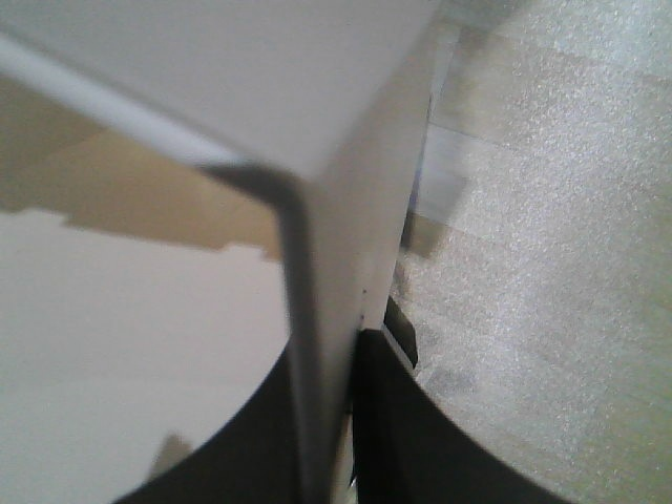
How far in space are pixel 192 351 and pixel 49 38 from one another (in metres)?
0.23

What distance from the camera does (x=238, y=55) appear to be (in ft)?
0.27

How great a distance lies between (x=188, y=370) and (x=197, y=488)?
8.75 inches

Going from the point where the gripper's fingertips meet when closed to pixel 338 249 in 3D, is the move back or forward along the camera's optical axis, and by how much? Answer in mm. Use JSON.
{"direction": "back", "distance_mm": 42}

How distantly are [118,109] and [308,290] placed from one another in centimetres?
3.4

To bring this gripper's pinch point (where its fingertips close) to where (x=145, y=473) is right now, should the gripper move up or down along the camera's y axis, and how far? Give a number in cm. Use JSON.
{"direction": "down", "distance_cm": 7.9}

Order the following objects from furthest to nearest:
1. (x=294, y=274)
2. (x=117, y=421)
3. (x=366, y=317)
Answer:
1. (x=117, y=421)
2. (x=366, y=317)
3. (x=294, y=274)

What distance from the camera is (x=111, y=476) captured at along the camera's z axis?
0.24 meters

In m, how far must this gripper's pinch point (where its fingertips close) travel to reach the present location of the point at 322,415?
0.04

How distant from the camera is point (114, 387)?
260 mm

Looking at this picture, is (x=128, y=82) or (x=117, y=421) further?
(x=117, y=421)

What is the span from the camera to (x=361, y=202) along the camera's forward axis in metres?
0.09

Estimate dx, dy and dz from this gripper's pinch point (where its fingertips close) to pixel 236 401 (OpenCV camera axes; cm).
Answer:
(-5.2, 5.3, 14.2)

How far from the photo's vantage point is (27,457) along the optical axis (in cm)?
24.0

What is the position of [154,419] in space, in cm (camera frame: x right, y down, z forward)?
(-9.1, 9.0, 25.7)

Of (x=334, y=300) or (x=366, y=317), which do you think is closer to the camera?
(x=334, y=300)

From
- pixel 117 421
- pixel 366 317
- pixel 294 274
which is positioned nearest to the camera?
pixel 294 274

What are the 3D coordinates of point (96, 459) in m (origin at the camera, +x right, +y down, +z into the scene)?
(-0.113, 0.103, 0.241)

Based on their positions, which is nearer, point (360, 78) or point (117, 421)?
point (360, 78)

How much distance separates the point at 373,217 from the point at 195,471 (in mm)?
64

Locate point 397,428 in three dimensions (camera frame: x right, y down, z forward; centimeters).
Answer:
(0.8, 2.9, 7.7)

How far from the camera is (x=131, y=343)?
274mm

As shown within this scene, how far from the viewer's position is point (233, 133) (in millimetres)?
64

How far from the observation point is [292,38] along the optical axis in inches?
3.48

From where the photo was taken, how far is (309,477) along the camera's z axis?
63mm

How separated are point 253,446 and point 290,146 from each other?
0.04 metres

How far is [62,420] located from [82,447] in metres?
0.02
